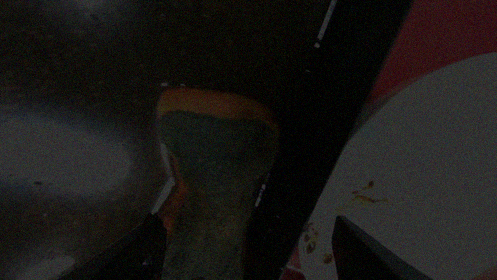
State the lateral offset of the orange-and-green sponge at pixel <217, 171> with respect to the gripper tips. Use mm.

Left: 11 mm

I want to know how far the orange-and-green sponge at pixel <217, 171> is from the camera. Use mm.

100 mm

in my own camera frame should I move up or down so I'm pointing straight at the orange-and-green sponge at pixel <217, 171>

Up

